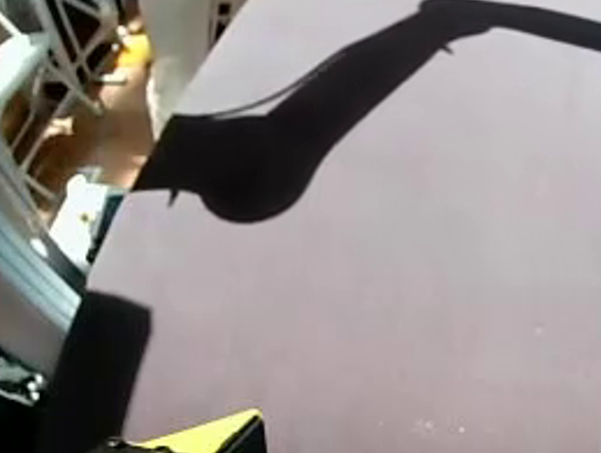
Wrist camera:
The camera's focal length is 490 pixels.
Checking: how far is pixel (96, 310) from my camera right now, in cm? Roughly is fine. It's roughly 45 cm from the lens.
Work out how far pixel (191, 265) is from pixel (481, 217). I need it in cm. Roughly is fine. The distance is about 28 cm.
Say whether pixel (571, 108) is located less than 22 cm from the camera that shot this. No
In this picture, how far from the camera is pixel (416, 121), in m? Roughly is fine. 0.53 m from the camera.
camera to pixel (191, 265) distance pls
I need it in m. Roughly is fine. It's about 0.46 m away.
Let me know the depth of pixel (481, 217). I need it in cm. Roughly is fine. That's 44 cm.
